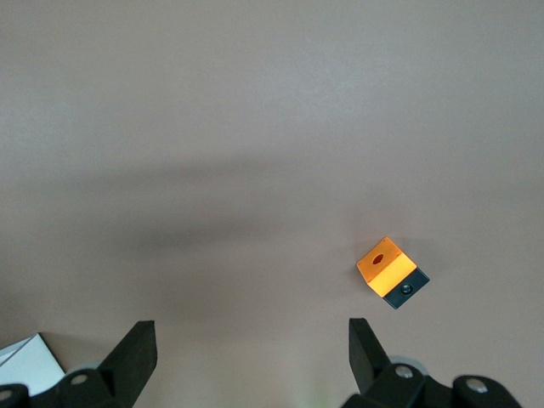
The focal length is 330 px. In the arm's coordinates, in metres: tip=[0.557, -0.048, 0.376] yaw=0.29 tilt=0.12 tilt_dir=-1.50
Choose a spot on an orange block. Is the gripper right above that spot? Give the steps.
Orange block: pixel (386, 268)
Where the gripper would land: (270, 188)
Error right in the picture ≈ 0.173 m
Error up in the picture ≈ -0.109 m
Picture right, in the arm's axes = (cos(yaw), sin(yaw)) = (cos(0.29), sin(0.29)) = (0.958, 0.286)
Picture up, in the arm's axes = (-sin(yaw), cos(yaw)) = (-0.286, 0.958)
Move = error right * picture right + error up * picture up = 0.173 * (0.958, 0.286) + (-0.109) * (-0.286, 0.958) = (0.197, -0.055) m
Target = tip + move = (0.557, -0.048) + (0.197, -0.055) = (0.754, -0.103) m
Distance to move = sqrt(0.197^2 + (-0.055)^2) = 0.205 m
Lined up (within 0.02 m)? 0.205 >= 0.02, so no
